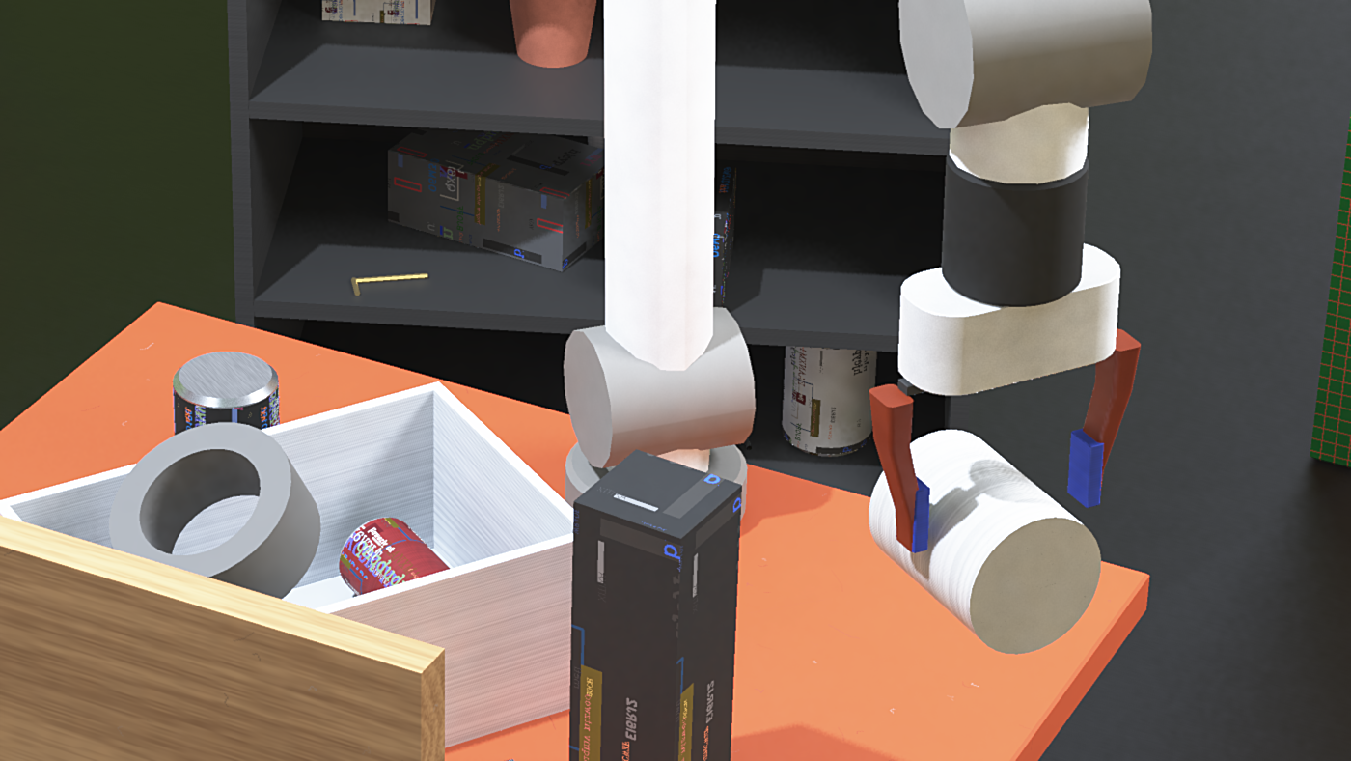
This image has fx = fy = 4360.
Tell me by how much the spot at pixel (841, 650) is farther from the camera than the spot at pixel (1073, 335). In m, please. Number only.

0.5

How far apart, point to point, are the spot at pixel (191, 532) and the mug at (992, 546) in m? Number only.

0.6

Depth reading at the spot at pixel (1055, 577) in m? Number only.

2.3

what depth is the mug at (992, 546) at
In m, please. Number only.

2.2

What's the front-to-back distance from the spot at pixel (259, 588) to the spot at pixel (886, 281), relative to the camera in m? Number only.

1.1

